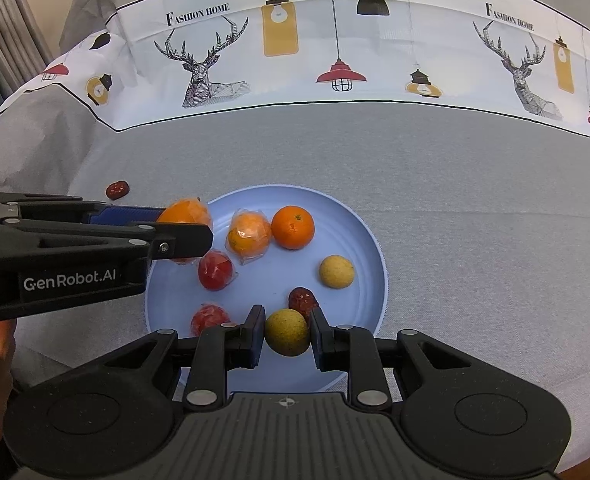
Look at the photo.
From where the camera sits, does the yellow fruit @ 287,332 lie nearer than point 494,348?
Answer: yep
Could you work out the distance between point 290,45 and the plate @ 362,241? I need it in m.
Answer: 0.393 m
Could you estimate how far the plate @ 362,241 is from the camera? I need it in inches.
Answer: 9.5 in
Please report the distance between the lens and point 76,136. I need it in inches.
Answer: 14.5 in
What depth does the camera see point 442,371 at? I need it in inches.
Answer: 2.5 in
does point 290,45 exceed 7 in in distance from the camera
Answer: yep
